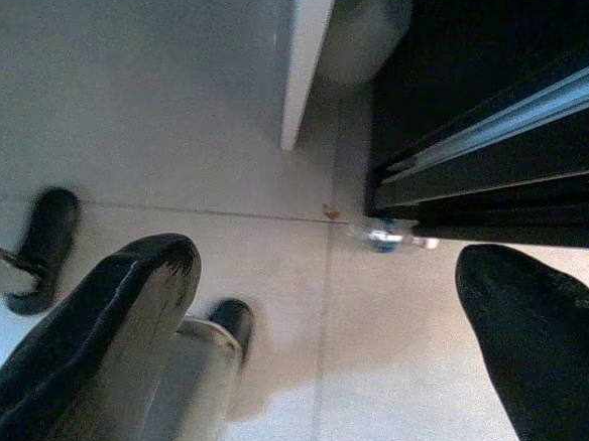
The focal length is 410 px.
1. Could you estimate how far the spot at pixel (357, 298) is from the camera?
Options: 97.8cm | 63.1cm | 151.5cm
63.1cm
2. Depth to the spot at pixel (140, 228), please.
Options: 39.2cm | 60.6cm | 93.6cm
60.6cm
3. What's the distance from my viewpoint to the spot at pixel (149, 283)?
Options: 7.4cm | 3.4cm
7.4cm
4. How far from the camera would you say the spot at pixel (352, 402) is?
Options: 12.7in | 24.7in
24.7in
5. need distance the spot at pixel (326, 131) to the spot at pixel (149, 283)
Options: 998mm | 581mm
581mm
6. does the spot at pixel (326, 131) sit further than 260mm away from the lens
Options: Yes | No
Yes
